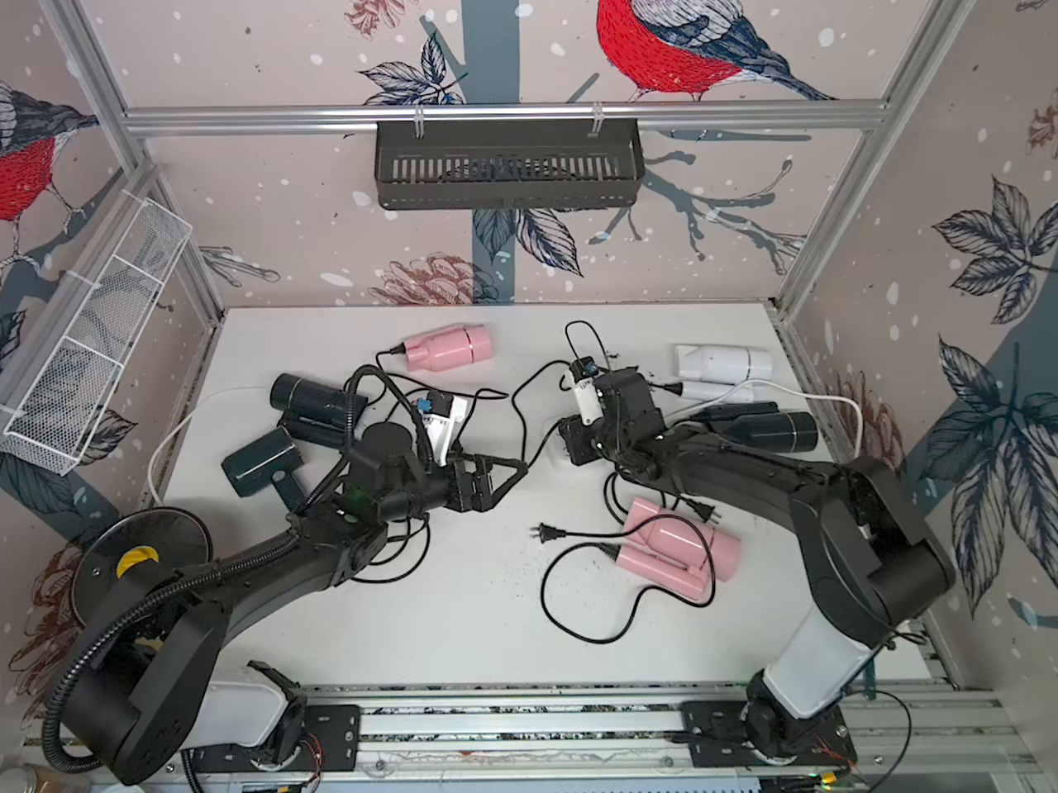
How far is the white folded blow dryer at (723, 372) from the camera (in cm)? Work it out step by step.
Real size ≈ 17.0 cm
Edges: (674, 372), (772, 372)
Apparent size = 772 - 674 = 98 px
Focal length ≈ 600 px
Depth = focal length * real size / apparent size = 600 * 17.0 / 98 = 104.1 cm
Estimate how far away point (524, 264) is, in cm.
120.1
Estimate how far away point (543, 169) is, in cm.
106.7
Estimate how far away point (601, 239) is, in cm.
116.2
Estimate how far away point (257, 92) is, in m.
0.92
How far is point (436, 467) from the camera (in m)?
0.74
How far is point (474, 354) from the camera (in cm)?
110.0
